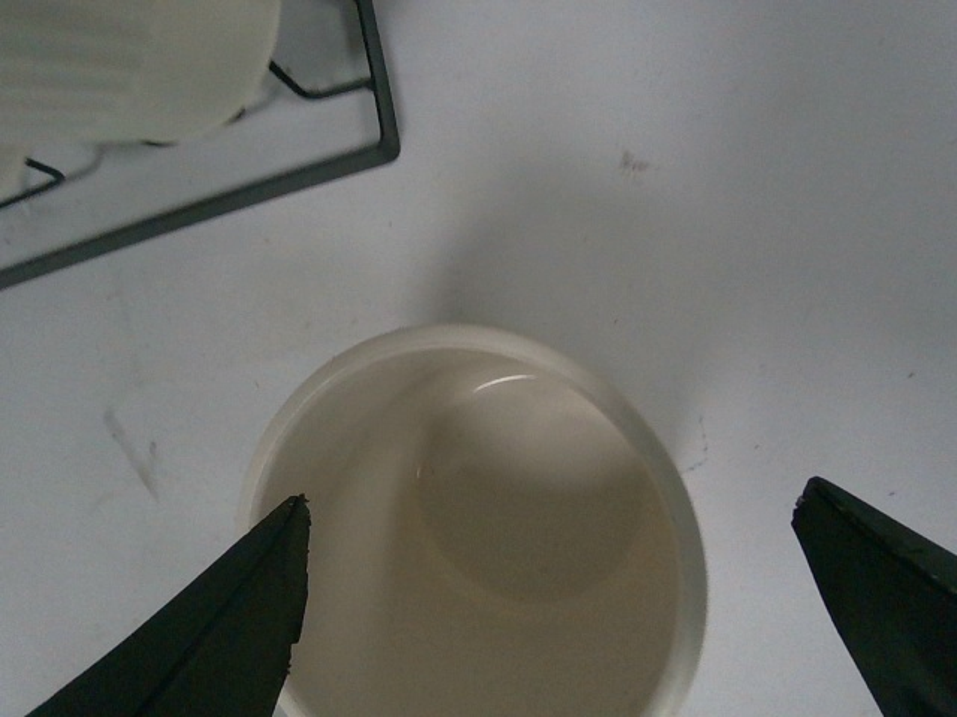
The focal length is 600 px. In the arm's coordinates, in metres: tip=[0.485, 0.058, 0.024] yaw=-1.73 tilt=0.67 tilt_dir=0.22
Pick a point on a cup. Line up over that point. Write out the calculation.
Cup: pixel (506, 559)
Where the gripper would land: (585, 461)
Offset right in the picture ≈ -0.025 m
Offset up in the picture ≈ -0.033 m
Picture right, in the arm's axes = (cos(yaw), sin(yaw)) = (cos(-1.73), sin(-1.73)) = (-0.159, -0.987)
Picture up, in the arm's axes = (-sin(yaw), cos(yaw)) = (0.987, -0.159)
Move = offset right × picture right + offset up × picture up = -0.025 × (-0.159, -0.987) + (-0.033) × (0.987, -0.159) = (-0.029, 0.030) m
Goal = tip + move = (0.485, 0.058) + (-0.029, 0.030) = (0.456, 0.088) m
Distance to move = √((-0.029)² + 0.030²) = 0.042 m
Lined up before moving (within 0.02 m)? 0.042 ≥ 0.02, so no
